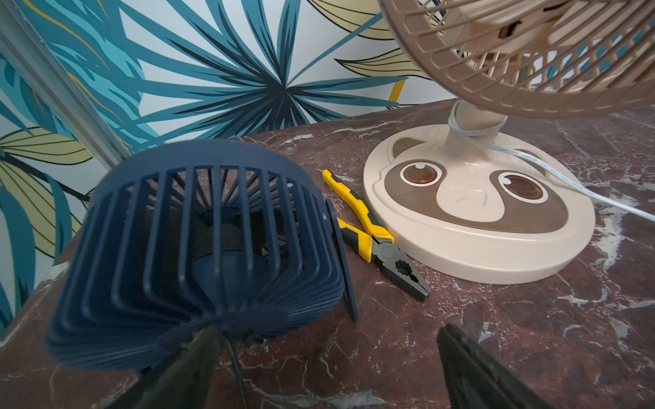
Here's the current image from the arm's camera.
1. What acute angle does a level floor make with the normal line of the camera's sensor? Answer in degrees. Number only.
45
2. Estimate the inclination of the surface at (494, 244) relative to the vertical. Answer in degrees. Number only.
76
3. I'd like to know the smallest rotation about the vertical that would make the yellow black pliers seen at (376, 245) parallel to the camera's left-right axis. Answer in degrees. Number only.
63
